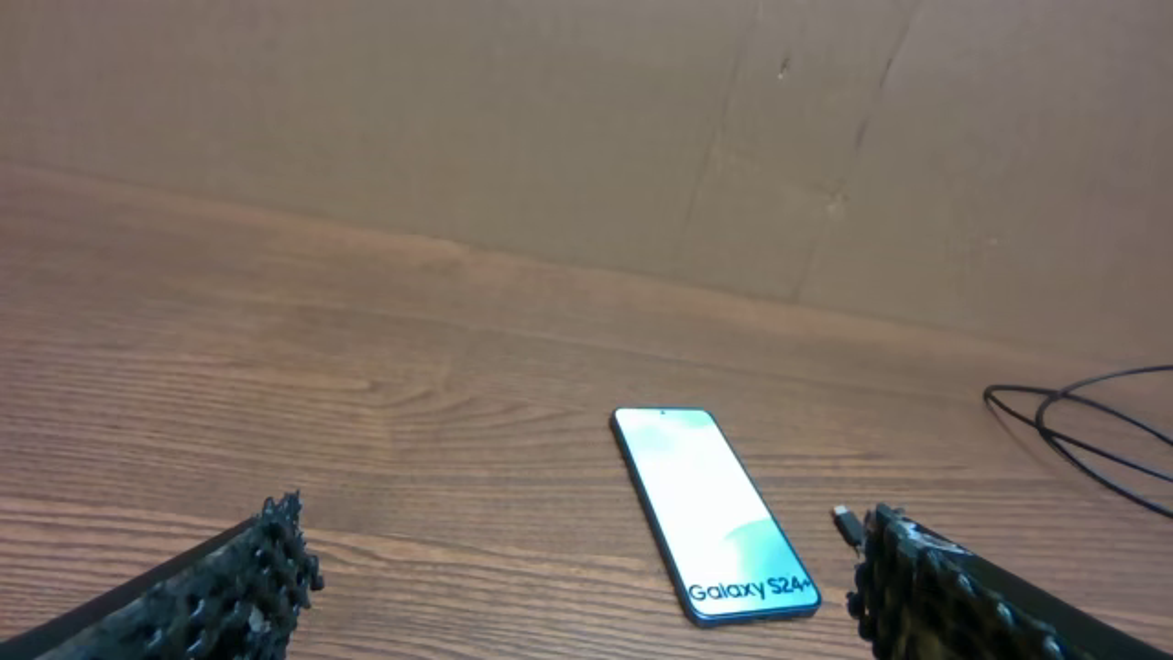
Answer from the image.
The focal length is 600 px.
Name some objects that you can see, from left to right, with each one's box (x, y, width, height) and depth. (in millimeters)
smartphone: [610, 407, 211, 220]; 313 mm
small black connector: [832, 504, 33, 46]; 357 mm
black cable: [982, 365, 191, 154]; 514 mm

